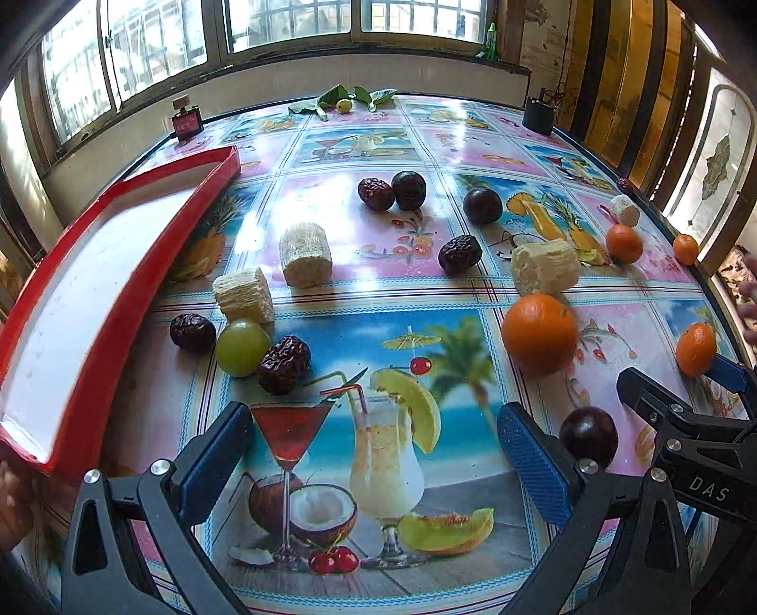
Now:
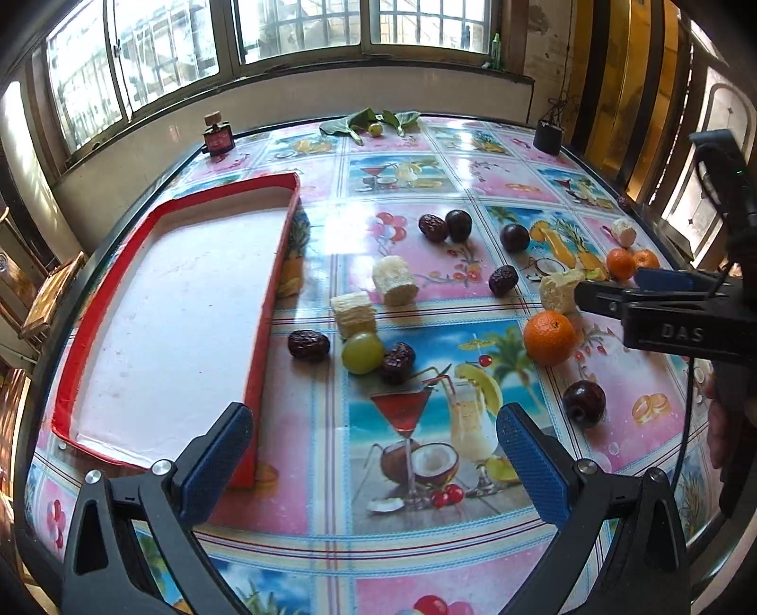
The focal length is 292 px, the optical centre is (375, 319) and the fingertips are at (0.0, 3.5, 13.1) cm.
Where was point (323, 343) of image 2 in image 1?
[198, 332]
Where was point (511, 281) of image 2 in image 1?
[469, 254]
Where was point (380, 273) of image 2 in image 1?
[284, 244]
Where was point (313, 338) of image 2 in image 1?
[188, 325]
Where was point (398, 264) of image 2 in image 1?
[308, 232]
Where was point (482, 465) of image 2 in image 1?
[393, 525]
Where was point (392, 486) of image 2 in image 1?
[261, 533]
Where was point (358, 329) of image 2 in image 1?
[238, 316]
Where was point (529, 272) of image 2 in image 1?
[502, 248]
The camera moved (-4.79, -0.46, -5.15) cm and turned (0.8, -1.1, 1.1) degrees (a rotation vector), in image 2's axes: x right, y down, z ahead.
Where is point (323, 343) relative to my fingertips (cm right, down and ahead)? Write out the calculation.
In image 1: (198, 332)
Lens distortion: too large to triangulate
Depth by eye ≈ 17.2 cm
Right of the camera = (x - centre x) × depth / focal length = (323 - 375) × 17.2 / 292 = -3.1 cm
Down from the camera = (y - centre y) × depth / focal length = (343 - 319) × 17.2 / 292 = 1.4 cm
From the fingertips = (right, down, depth) - fingertips = (-3.1, 1.4, 17.2) - (0.0, 3.5, 13.1) = (-3.1, -2.1, 4.1) cm
Between the fingers? no
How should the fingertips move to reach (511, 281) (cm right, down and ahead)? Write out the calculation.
In image 1: (469, 254)
Lens distortion: too large to triangulate
Depth by eye ≈ 19.9 cm
Right of the camera ≈ 10.1 cm
Down from the camera ≈ -2.9 cm
From the fingertips = (right, down, depth) - fingertips = (10.1, -2.9, 19.9) - (0.0, 3.5, 13.1) = (10.1, -6.4, 6.8) cm
Between the fingers? no
